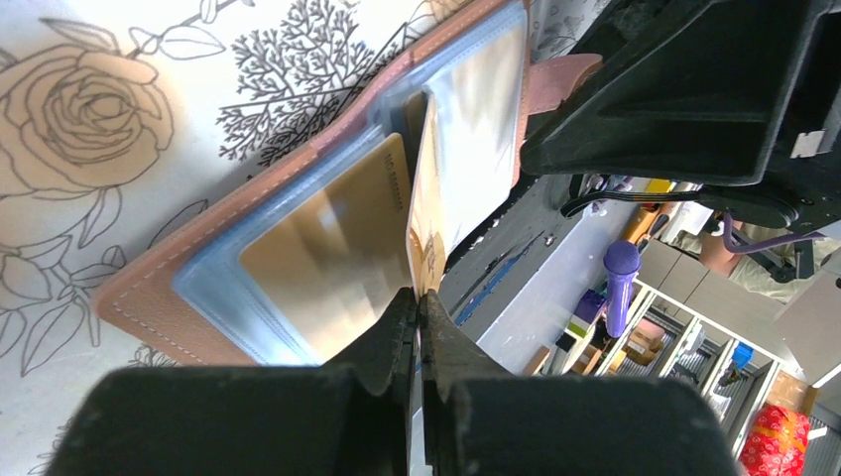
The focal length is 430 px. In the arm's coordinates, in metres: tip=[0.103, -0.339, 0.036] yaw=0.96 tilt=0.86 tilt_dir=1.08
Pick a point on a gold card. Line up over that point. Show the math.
Gold card: pixel (325, 263)
Going straight down, the gripper lands at: (388, 276)
Offset right in the picture ≈ -0.022 m
Offset up in the picture ≈ 0.025 m
Picture right, in the arm's axes = (cos(yaw), sin(yaw)) = (cos(0.96), sin(0.96)) = (0.574, 0.819)
Picture up, in the arm's axes = (-sin(yaw), cos(yaw)) = (-0.819, 0.574)
Move = offset right × picture right + offset up × picture up = -0.022 × (0.574, 0.819) + 0.025 × (-0.819, 0.574) = (-0.033, -0.004) m
New position = tip + move = (0.103, -0.339) + (-0.033, -0.004) = (0.070, -0.343) m
Distance to move = √((-0.033)² + (-0.004)²) = 0.033 m
Lined up already (within 0.02 m)? 0.033 ≥ 0.02, so no
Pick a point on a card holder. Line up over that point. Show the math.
Card holder: pixel (138, 302)
Going straight down, the gripper lands at: (388, 276)
Offset right in the picture ≈ -0.067 m
Offset up in the picture ≈ 0.043 m, after correcting for the viewing angle (in raw pixels, the point is below the landing spot)
Picture right, in the arm's axes = (cos(yaw), sin(yaw)) = (cos(0.96), sin(0.96)) = (0.574, 0.819)
Picture up, in the arm's axes = (-sin(yaw), cos(yaw)) = (-0.819, 0.574)
Move = offset right × picture right + offset up × picture up = -0.067 × (0.574, 0.819) + 0.043 × (-0.819, 0.574) = (-0.074, -0.030) m
New position = tip + move = (0.103, -0.339) + (-0.074, -0.030) = (0.029, -0.369) m
Distance to move = √((-0.074)² + (-0.030)²) = 0.080 m
Lined up already (within 0.02 m)? 0.080 ≥ 0.02, so no
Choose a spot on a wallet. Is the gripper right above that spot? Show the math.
Wallet: pixel (270, 282)
Going straight down, the gripper lands at: (388, 276)
Offset right in the picture ≈ -0.040 m
Offset up in the picture ≈ 0.031 m
Picture right, in the arm's axes = (cos(yaw), sin(yaw)) = (cos(0.96), sin(0.96)) = (0.574, 0.819)
Picture up, in the arm's axes = (-sin(yaw), cos(yaw)) = (-0.819, 0.574)
Move = offset right × picture right + offset up × picture up = -0.040 × (0.574, 0.819) + 0.031 × (-0.819, 0.574) = (-0.048, -0.015) m
New position = tip + move = (0.103, -0.339) + (-0.048, -0.015) = (0.055, -0.354) m
Distance to move = √((-0.048)² + (-0.015)²) = 0.050 m
Lined up (within 0.02 m)? 0.050 ≥ 0.02, so no
